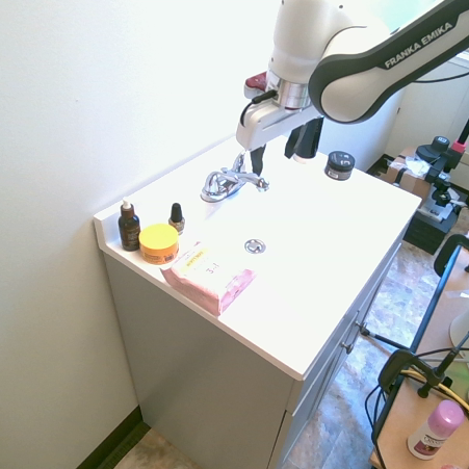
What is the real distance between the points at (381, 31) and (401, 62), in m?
0.11
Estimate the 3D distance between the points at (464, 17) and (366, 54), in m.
0.11
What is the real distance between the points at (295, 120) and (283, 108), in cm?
6.1
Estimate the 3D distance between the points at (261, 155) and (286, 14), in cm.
24.7
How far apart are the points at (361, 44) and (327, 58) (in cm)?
5.1
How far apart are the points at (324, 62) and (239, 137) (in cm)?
21.4
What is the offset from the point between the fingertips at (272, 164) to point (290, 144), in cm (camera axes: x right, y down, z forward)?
3.5, -4.0, -0.8
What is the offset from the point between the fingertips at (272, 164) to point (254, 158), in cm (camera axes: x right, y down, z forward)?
-3.4, -0.1, -6.0
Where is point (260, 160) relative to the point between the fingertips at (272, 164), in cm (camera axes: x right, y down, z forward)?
-2.2, 0.5, -7.1
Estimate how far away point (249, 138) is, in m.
0.68
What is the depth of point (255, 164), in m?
0.79
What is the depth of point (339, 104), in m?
0.54
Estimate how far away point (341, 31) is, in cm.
58.2
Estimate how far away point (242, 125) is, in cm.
67.2
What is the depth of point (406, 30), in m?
0.47
